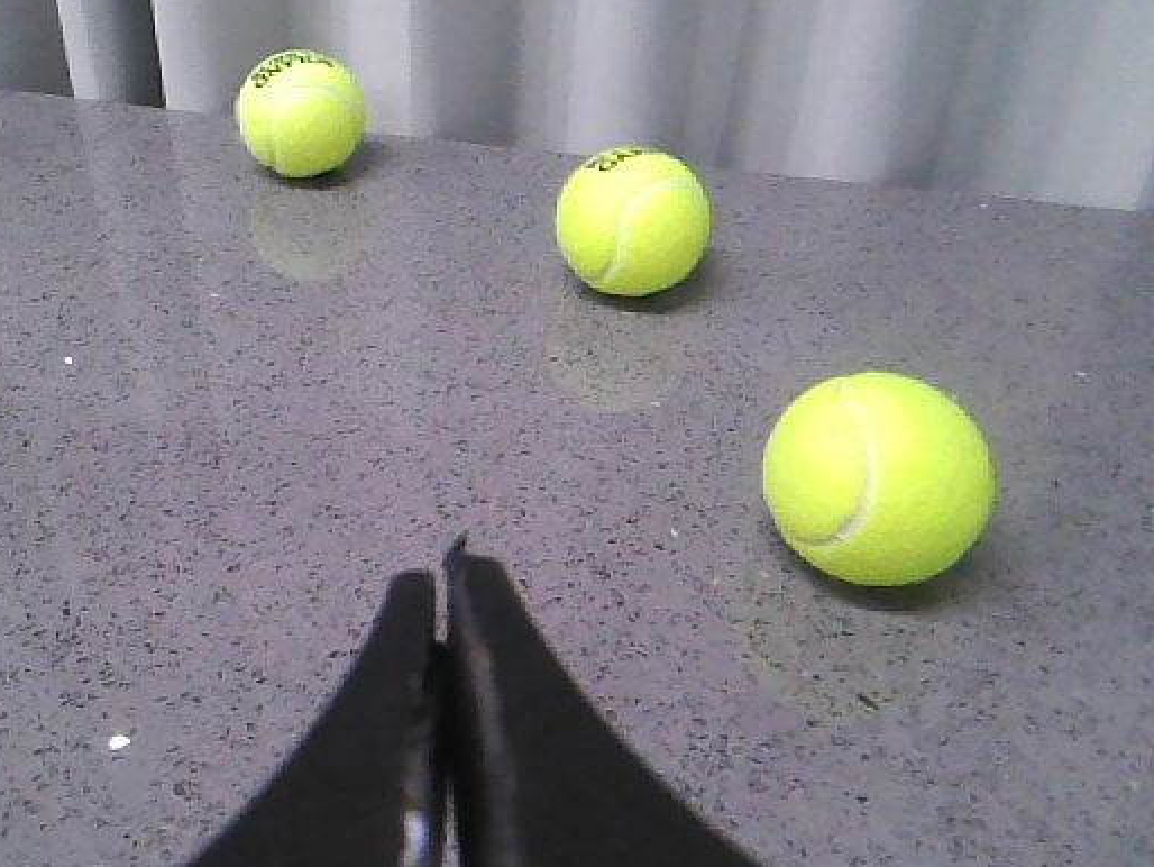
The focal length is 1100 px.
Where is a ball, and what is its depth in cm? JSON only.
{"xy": [876, 466], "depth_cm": 32.3}
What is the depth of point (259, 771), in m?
0.292
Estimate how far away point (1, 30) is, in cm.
71.1
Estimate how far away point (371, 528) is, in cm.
37.0
